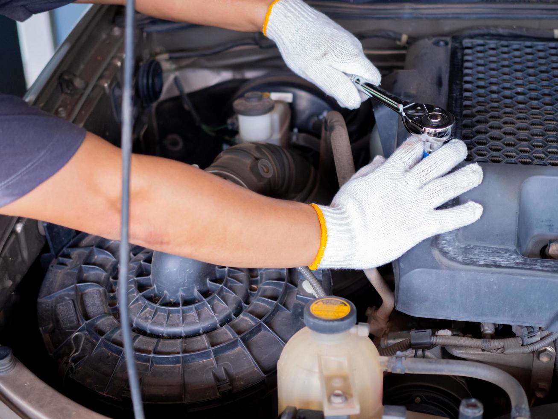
the white knitted glove seen at (398, 205) distance from lens: 1.01 meters
required jaw opening for the white knitted glove seen at (398, 205): 0.11 meters
the ratchet wrench depth value: 1.06 meters
length of the white knitted glove seen at (398, 205): 0.22 meters
true width of the ratchet wrench: 0.04 meters
camera proximity the ribbed rubber duct vs the reservoir cap seen at (330, 315): the reservoir cap
